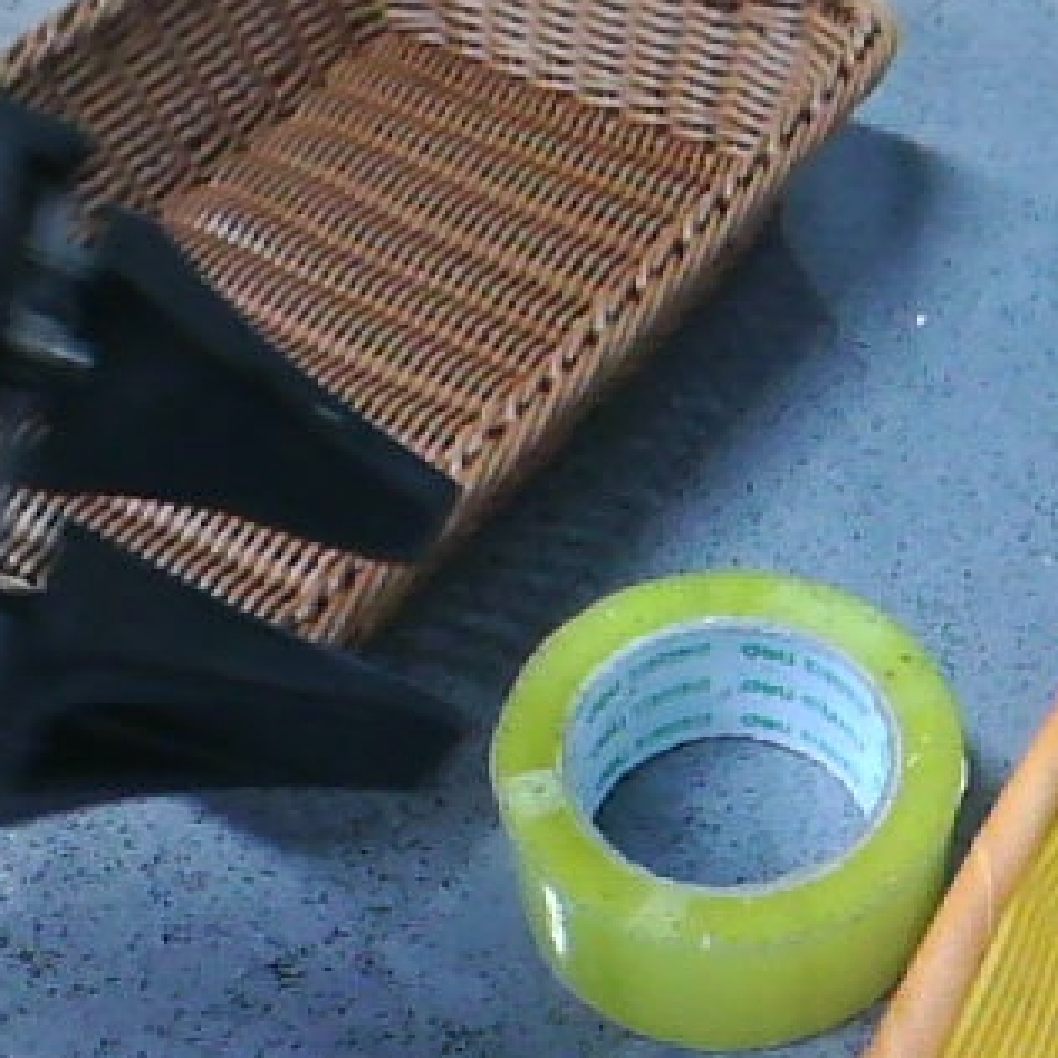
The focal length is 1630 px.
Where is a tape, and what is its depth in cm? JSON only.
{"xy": [711, 952], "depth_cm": 35.3}
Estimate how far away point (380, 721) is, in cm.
26.1
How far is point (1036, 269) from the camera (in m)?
0.551
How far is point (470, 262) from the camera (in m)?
0.538
